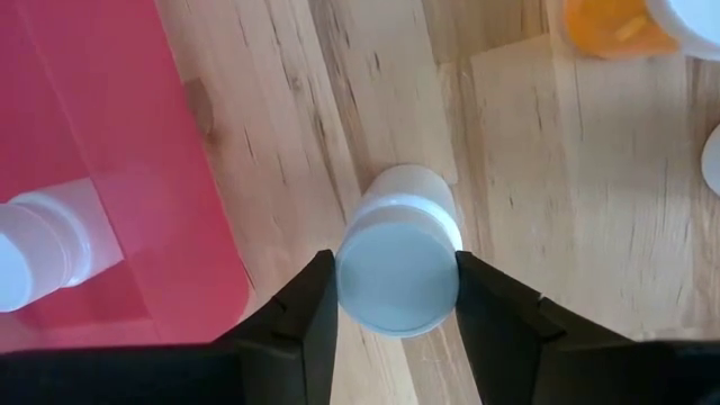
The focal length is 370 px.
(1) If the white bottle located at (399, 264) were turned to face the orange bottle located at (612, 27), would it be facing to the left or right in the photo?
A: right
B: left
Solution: A
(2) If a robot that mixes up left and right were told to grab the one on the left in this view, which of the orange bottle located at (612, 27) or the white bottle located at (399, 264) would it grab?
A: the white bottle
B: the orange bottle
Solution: B
